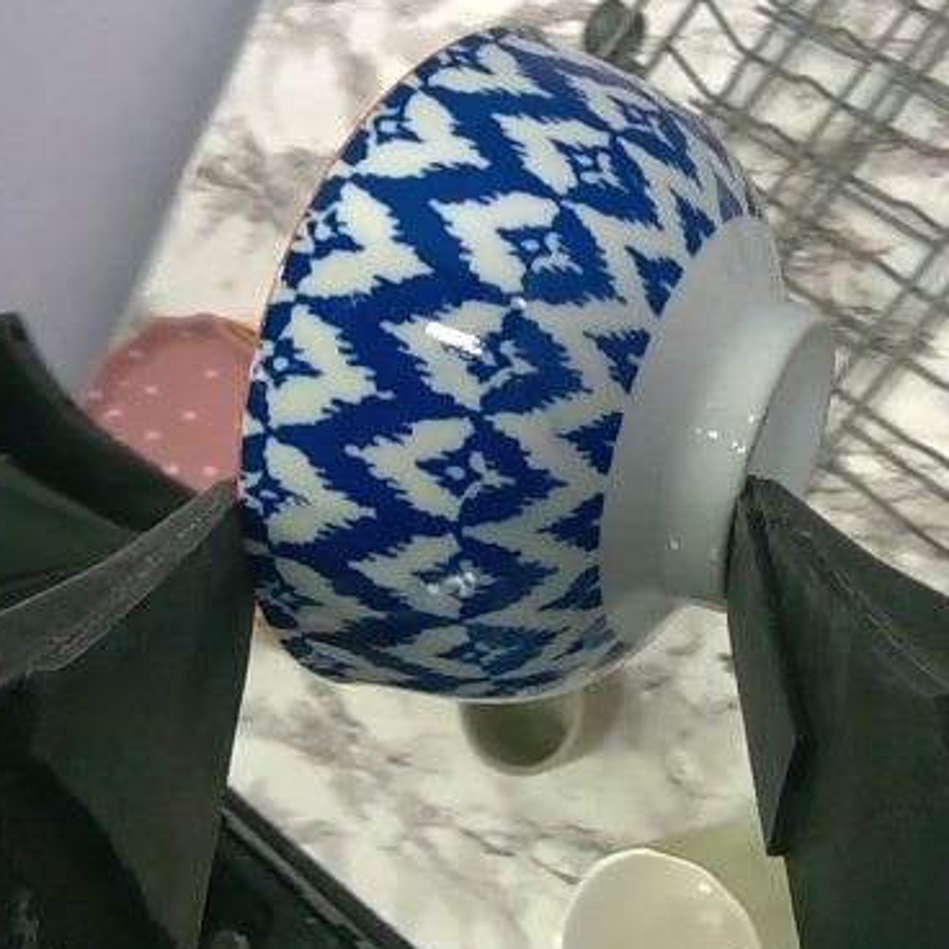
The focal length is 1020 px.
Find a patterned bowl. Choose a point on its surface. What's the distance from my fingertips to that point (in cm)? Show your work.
Where the fingertips would meet: pixel (509, 503), depth ≈ 14.9 cm
Patterned bowl: pixel (493, 393), depth ≈ 12.2 cm
Forward = object depth - fingertip depth = 12.2 - 14.9 = -2.7 cm
Right of the fingertips ≈ -0.1 cm
Down from the fingertips ≈ -1.7 cm
Distance = √(forward² + right² + down²) = √((-2.7)² + (-0.1)² + (-1.7)²) = 3.2 cm
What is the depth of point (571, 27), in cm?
60.8
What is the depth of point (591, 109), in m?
0.14
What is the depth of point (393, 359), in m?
0.12
